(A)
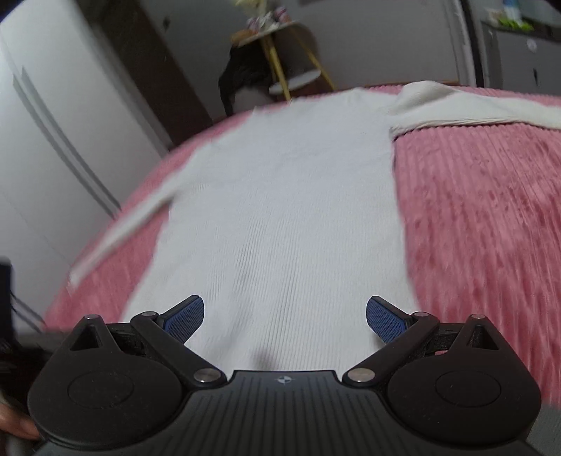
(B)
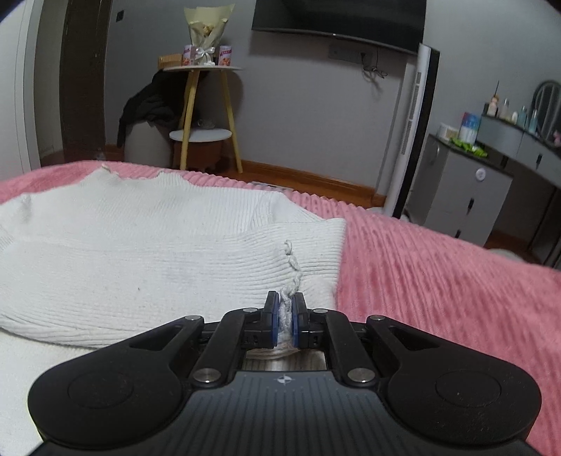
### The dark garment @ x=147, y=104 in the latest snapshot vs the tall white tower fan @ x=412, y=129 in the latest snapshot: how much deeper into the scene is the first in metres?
0.18

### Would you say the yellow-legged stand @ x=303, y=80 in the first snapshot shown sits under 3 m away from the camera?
yes

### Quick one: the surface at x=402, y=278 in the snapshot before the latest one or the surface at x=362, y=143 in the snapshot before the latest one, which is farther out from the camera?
surface at x=362, y=143 in the snapshot before the latest one

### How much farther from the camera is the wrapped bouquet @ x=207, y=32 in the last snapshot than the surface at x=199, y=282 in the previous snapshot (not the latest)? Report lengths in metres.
0.75

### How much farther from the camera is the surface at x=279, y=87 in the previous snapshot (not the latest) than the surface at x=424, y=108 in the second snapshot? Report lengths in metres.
0.57

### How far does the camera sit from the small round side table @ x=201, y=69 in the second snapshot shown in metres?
1.10

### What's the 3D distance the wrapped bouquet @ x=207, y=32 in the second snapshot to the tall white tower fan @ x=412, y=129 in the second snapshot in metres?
1.20

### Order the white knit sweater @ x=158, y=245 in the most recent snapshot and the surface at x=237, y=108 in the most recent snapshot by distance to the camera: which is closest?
white knit sweater @ x=158, y=245 in the most recent snapshot

